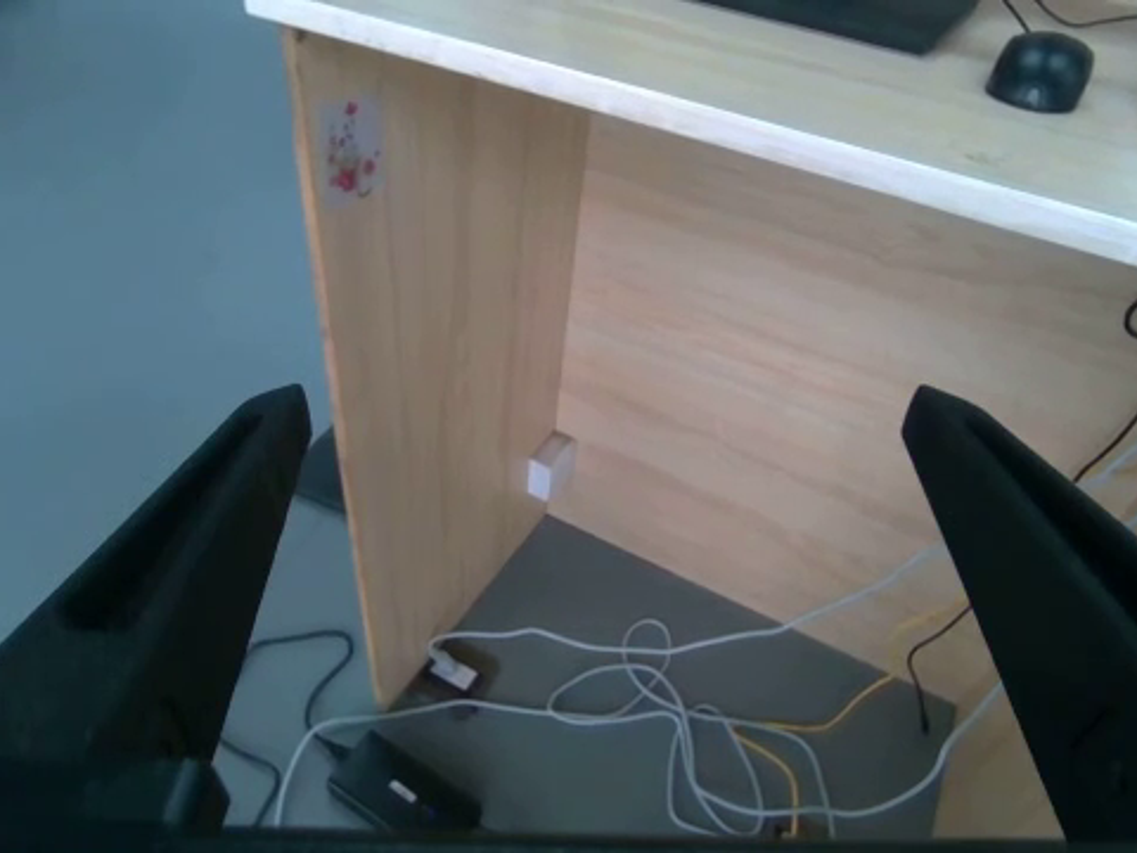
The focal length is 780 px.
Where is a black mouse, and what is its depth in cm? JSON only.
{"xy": [1038, 81], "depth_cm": 44.7}
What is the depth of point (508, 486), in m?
1.161
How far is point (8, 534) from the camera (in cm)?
140.8
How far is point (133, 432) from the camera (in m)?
1.567
